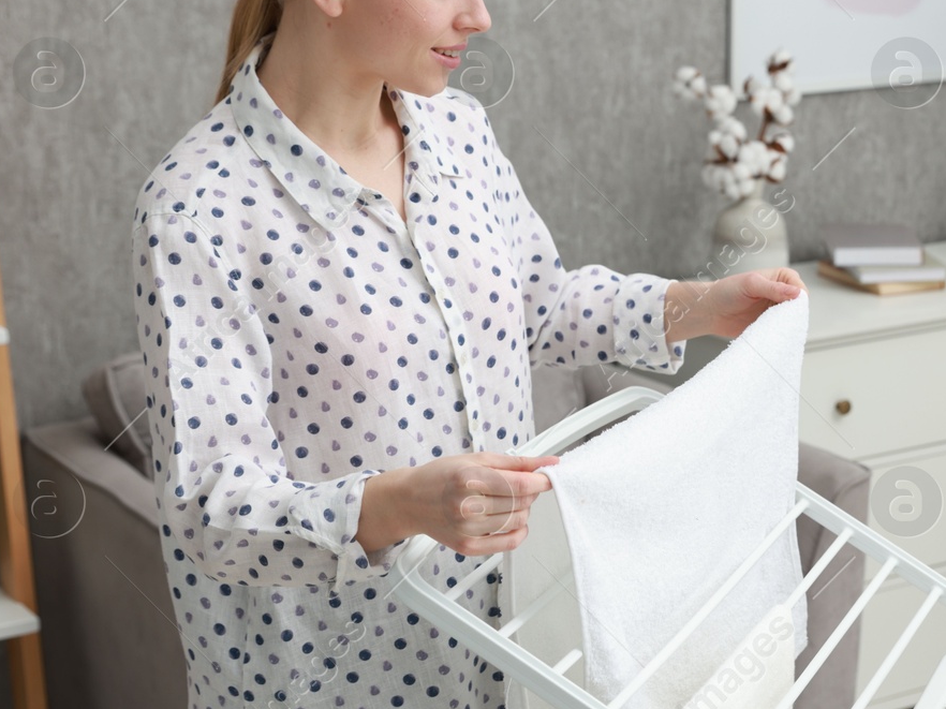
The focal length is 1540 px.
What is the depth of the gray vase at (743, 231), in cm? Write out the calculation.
Edges: (762, 185), (762, 269)
True size ≈ 14.7 cm
Apparent size = 269 - 185 = 84 px
Depth = focal length * true size / apparent size = 1540 * 14.7 / 84 = 269.5 cm
